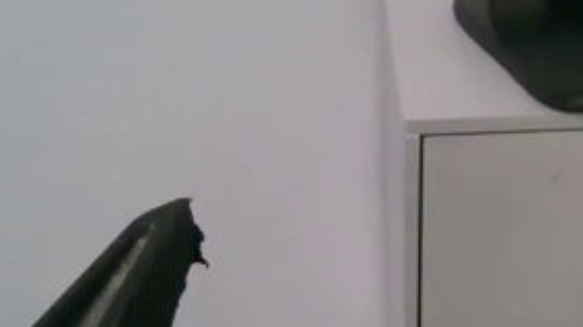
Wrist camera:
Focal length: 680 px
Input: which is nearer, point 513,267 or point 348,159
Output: point 513,267
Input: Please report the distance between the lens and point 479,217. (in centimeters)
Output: 44.7
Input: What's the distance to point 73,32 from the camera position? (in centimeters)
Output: 73.5
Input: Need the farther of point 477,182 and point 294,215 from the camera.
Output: point 294,215
